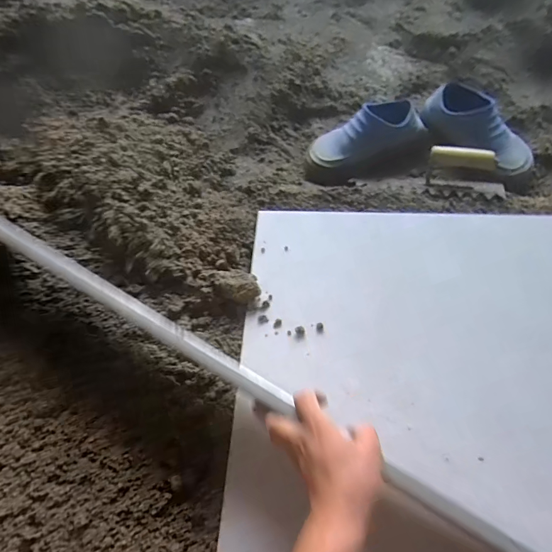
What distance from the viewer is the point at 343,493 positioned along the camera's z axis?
36.2 cm

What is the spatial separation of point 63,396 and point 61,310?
0.14 metres

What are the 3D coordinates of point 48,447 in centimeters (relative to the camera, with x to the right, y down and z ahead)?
(-30.8, 23.1, 54.3)

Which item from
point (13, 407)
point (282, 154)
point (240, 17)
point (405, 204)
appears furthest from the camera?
point (240, 17)

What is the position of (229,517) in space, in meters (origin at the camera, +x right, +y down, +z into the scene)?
(-0.057, 0.296, 0.493)

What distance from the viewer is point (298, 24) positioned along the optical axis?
115.7 centimetres

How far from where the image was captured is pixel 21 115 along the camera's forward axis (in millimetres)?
928

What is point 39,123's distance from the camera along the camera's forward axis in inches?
33.99

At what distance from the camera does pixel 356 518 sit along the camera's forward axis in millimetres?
349

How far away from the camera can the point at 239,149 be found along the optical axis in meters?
0.88

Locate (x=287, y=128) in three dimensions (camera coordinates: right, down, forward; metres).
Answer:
(0.025, -0.333, 0.908)

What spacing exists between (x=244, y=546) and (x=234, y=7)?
1.35m

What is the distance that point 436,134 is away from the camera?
0.83 m

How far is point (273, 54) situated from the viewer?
0.95 metres

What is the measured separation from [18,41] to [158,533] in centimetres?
101.5

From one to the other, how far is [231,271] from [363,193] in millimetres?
275

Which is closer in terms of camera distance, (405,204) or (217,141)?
(405,204)

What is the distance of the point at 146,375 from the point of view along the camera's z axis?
0.58 metres

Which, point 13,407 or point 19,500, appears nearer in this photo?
point 19,500

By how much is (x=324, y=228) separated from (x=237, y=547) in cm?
48.1

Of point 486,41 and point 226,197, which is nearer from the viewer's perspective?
point 226,197

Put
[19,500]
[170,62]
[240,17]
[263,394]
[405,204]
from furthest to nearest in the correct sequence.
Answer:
[240,17] > [170,62] > [405,204] > [19,500] > [263,394]
